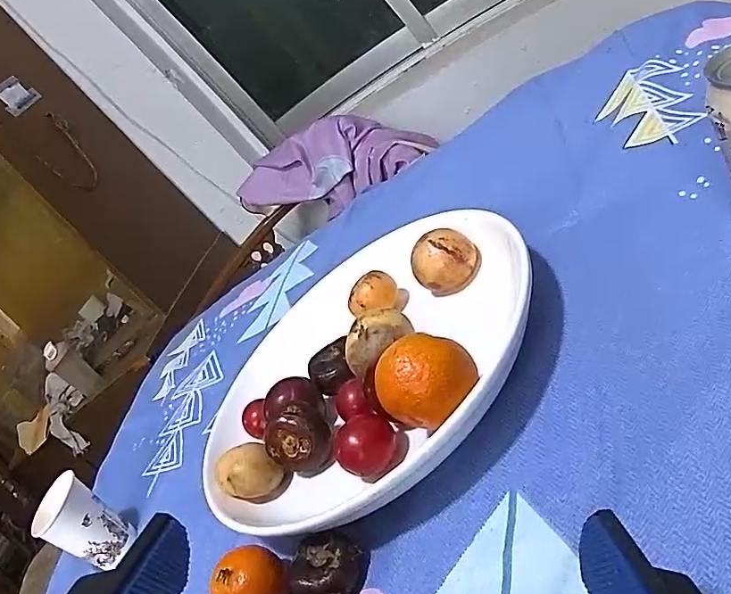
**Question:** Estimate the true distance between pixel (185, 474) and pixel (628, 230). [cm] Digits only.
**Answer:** 41.1

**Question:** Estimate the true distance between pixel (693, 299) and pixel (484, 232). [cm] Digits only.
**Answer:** 14.9

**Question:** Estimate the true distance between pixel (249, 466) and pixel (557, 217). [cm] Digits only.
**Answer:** 25.7

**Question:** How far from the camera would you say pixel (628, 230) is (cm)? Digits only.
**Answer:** 29.9

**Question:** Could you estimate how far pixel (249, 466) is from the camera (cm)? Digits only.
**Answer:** 31.2

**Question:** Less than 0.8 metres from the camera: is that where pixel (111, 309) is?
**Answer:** No.

